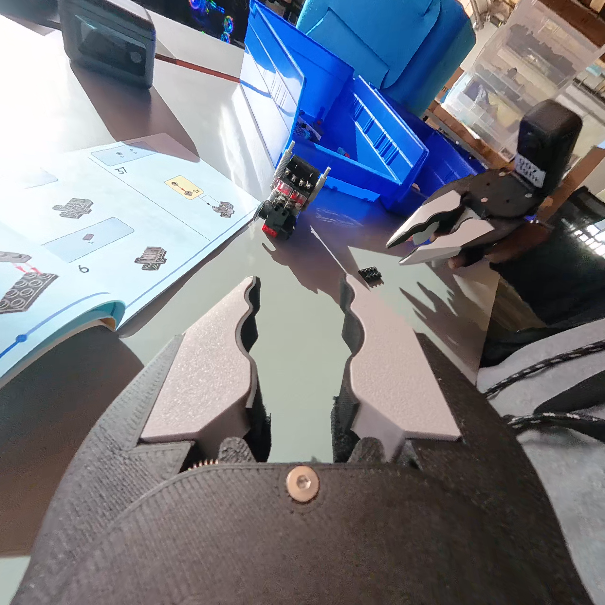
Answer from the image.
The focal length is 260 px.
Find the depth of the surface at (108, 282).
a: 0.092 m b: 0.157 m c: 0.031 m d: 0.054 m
b: 0.157 m
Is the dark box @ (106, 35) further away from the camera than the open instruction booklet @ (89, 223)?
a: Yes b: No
a: Yes
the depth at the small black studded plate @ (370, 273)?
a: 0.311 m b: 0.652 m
a: 0.311 m
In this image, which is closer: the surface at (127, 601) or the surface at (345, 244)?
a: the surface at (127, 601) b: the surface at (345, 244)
a: the surface at (127, 601)
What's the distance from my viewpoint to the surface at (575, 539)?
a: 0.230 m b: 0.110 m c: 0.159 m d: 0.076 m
c: 0.159 m
